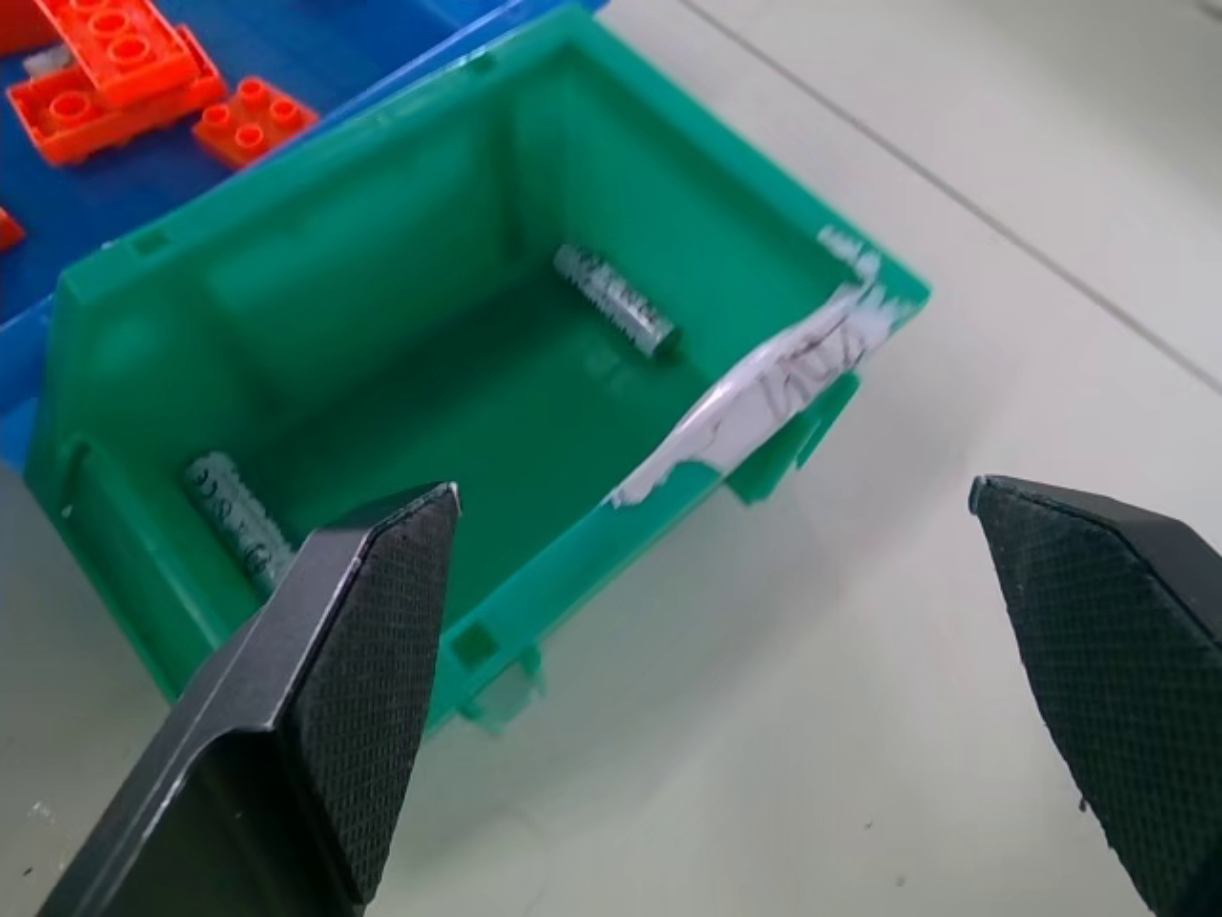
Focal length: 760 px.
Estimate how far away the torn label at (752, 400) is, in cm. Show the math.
Actual span ≈ 1.8 cm
Edge pixels: (728, 372), (778, 430)
Span in the image = √((778 - 728)² + (430 - 372)²) = 77 px
Distance = focal length · actual span / span in the image = 760 · 1.8 / 77 = 17.8 cm
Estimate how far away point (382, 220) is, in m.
0.202
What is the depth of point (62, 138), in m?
0.238
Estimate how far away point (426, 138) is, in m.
0.195
